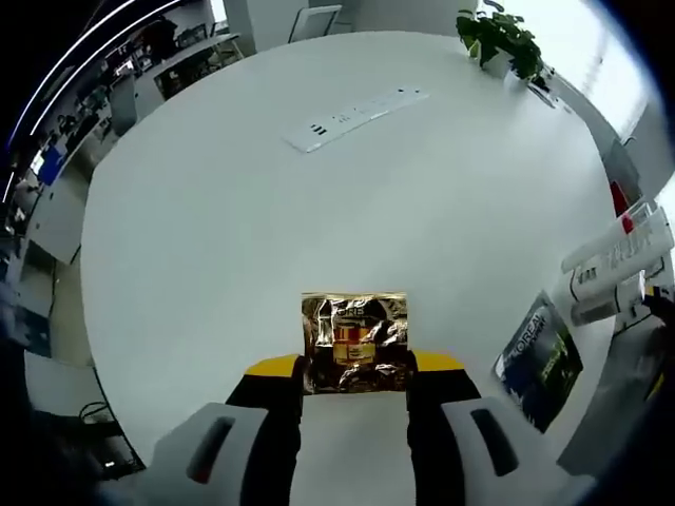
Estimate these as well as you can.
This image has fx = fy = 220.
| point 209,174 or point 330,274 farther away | Point 209,174. |
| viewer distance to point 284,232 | 20.7 centimetres. |
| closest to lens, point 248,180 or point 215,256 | Point 215,256. |
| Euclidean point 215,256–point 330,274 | 11.8 centimetres. |
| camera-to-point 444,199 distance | 22.3 centimetres. |
